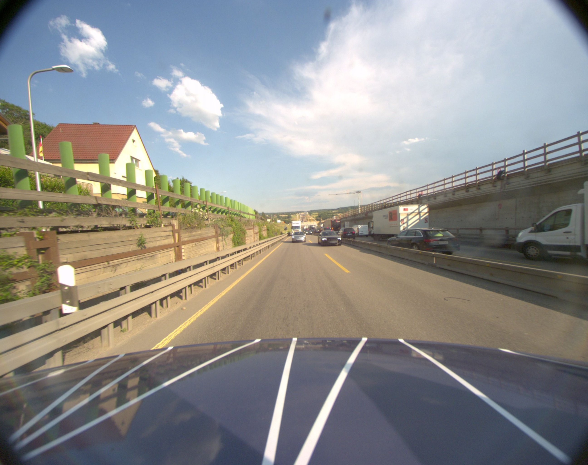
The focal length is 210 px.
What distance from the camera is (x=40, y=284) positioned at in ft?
9.14

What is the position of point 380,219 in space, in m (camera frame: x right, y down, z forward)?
(9.12, -1.64, 22.21)

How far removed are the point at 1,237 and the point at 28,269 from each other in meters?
0.49

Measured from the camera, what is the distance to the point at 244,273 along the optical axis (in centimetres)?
850

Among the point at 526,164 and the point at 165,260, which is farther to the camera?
the point at 526,164

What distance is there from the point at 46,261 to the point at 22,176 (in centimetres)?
123

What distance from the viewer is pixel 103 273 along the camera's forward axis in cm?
376

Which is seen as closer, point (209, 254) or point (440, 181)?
point (209, 254)

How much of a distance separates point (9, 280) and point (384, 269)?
9.07m

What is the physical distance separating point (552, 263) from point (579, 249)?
3.34 ft

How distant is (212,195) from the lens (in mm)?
10112

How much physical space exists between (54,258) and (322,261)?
365 inches

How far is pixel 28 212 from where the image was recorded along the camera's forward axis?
296cm

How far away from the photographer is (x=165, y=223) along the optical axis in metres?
6.13

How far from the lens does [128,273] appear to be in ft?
14.2

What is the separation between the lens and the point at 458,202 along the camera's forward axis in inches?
779

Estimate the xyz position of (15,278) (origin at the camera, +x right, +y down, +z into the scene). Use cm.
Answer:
(-356, 56, 262)

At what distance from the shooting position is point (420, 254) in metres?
8.49

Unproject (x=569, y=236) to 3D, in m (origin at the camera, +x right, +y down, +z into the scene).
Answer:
(9.50, 0.07, 7.15)

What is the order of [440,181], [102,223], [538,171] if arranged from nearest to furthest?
[102,223]
[538,171]
[440,181]

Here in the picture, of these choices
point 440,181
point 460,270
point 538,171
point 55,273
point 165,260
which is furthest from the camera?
point 440,181

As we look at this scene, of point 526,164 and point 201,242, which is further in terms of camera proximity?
point 526,164

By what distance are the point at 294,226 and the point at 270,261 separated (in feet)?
147
